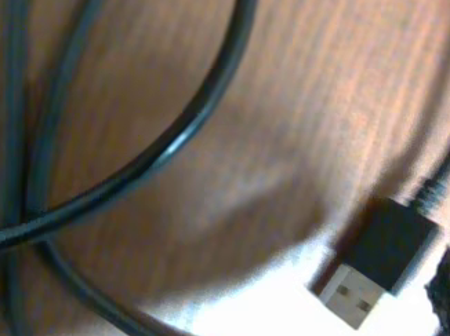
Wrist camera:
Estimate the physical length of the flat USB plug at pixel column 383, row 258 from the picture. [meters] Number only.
0.034

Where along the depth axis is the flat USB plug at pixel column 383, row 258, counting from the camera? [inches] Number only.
4.6

